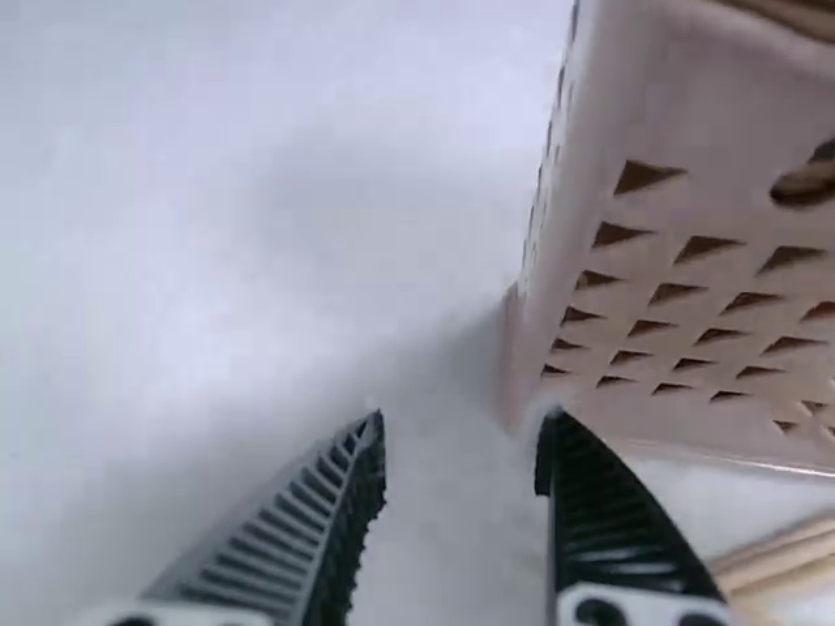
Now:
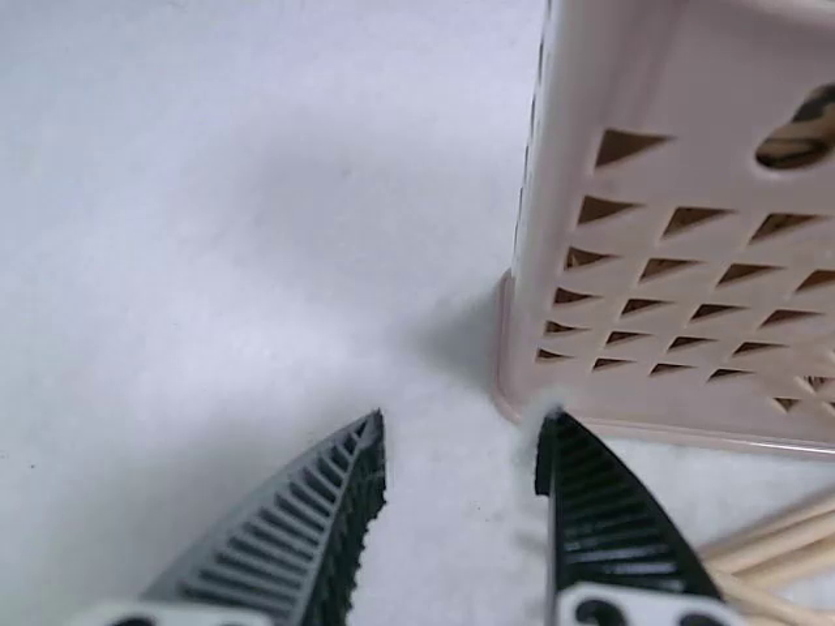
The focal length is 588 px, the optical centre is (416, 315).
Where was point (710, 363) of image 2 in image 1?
[712, 384]
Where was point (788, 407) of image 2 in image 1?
[787, 430]
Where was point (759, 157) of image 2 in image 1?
[774, 193]
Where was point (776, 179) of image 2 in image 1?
[787, 214]
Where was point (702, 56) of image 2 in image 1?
[723, 98]
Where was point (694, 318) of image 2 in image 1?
[700, 341]
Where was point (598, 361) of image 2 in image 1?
[603, 378]
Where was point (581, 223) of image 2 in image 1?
[595, 246]
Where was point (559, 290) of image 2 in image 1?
[569, 308]
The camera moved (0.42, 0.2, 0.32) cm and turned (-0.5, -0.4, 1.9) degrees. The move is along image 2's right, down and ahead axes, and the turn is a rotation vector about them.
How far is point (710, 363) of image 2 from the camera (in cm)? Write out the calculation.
In image 1: (712, 384)
Lens distortion: small
With the camera's turn undone = (712, 384) rotated by (0.5, 0.4, -1.9) degrees = (719, 369)
Parallax in x = 719 - 710 = 9 px, too small to triangulate
Depth by eye: about 14.8 cm
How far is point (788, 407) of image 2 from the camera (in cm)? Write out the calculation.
In image 1: (787, 430)
Lens distortion: small
With the camera's turn undone = (787, 430) rotated by (0.5, 0.4, -1.9) degrees = (796, 413)
Parallax in x = 796 - 788 = 8 px, too small to triangulate
Depth by eye: about 16.4 cm
